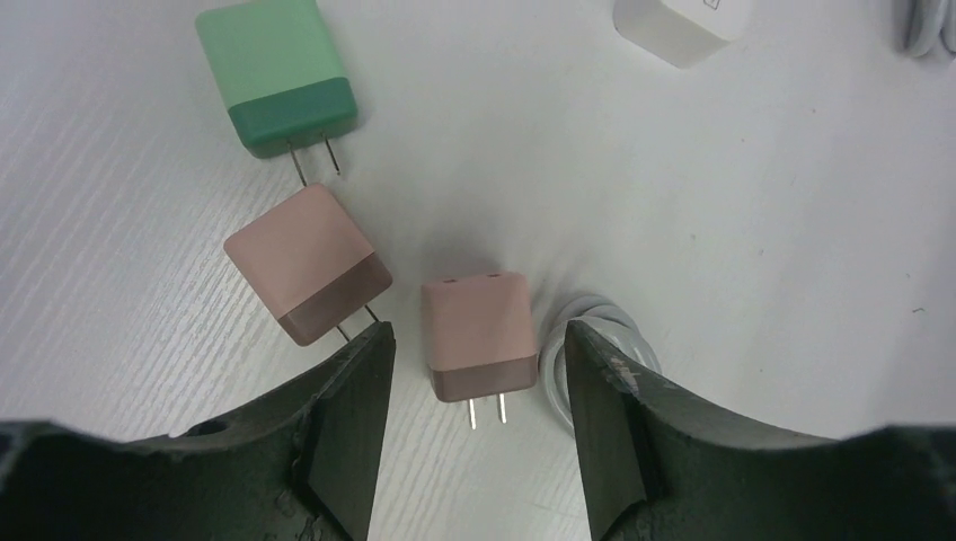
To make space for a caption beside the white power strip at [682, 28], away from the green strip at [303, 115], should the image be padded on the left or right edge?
right
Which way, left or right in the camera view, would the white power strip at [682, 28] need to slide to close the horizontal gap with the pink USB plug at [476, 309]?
left
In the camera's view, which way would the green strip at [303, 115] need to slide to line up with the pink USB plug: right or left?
right
